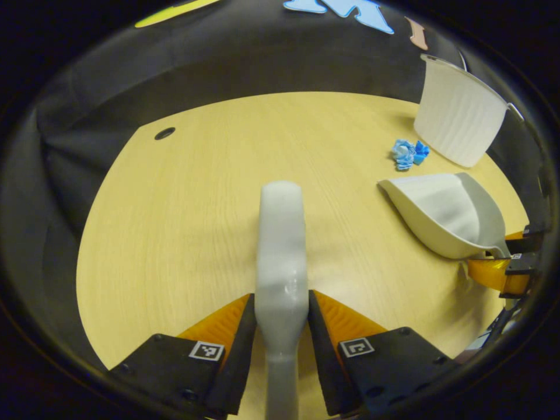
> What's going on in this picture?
A gripper holds a pale tool over a table while another gripper at the right holds a dustpan near some small bits and a bin.
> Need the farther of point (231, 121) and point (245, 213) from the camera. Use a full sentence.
Between point (231, 121) and point (245, 213), the greater distance from the camera belongs to point (231, 121).
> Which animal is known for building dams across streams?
Beavers are known for building dams across streams.
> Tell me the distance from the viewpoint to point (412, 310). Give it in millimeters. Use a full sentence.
In this image, the depth of point (412, 310) is roughly 139 mm.
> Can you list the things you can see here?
There is a table, a bin, a dustpan, some small crumpled-looking bits, a pale long-handled tool, gripper fingers and a dark cloth backdrop with cut-out shapes on it.
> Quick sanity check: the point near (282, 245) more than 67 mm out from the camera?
Yep.
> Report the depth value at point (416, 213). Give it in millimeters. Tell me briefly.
Point (416, 213) lies at roughly 179 mm from the camera.
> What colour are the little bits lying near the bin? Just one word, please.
Blue
